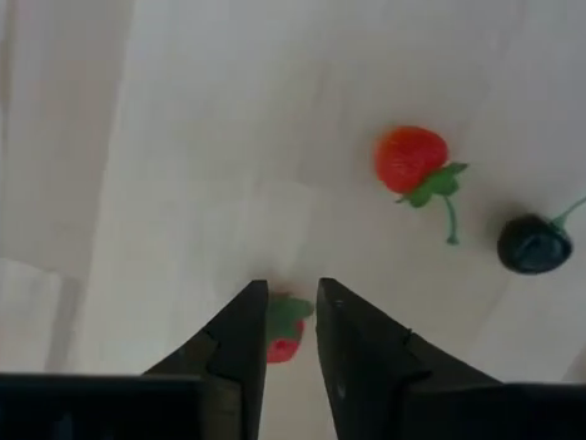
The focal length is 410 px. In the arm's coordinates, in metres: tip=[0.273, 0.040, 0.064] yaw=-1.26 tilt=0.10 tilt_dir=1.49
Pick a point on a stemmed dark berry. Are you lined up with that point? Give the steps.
Stemmed dark berry: at (534, 245)
Where the gripper would land: (289, 223)
Offset right in the picture ≈ 0.093 m
Offset up in the picture ≈ -0.001 m
Picture right, in the arm's axes = (cos(yaw), sin(yaw)) = (cos(-1.26), sin(-1.26)) = (0.306, -0.952)
Picture up, in the arm's axes = (-sin(yaw), cos(yaw)) = (0.952, 0.306)
Move = offset right * picture right + offset up * picture up = 0.093 * (0.306, -0.952) + (-0.001) * (0.952, 0.306) = (0.028, -0.089) m
New position = tip + move = (0.273, 0.040) + (0.028, -0.089) = (0.301, -0.049) m
Distance to move = sqrt(0.028^2 + (-0.089)^2) = 0.093 m
Lined up (within 0.02 m)? 0.093 >= 0.02, so no
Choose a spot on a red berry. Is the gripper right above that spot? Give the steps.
Red berry: at (281, 341)
Where the gripper would land: (289, 223)
Offset right in the picture ≈ -0.003 m
Offset up in the picture ≈ -0.051 m
Picture right, in the arm's axes = (cos(yaw), sin(yaw)) = (cos(-1.26), sin(-1.26)) = (0.306, -0.952)
Picture up, in the arm's axes = (-sin(yaw), cos(yaw)) = (0.952, 0.306)
Move = offset right * picture right + offset up * picture up = -0.003 * (0.306, -0.952) + (-0.051) * (0.952, 0.306) = (-0.049, -0.013) m
New position = tip + move = (0.273, 0.040) + (-0.049, -0.013) = (0.224, 0.027) m
Distance to move = sqrt((-0.049)^2 + (-0.013)^2) = 0.051 m
Lined up (within 0.02 m)? 0.051 >= 0.02, so no
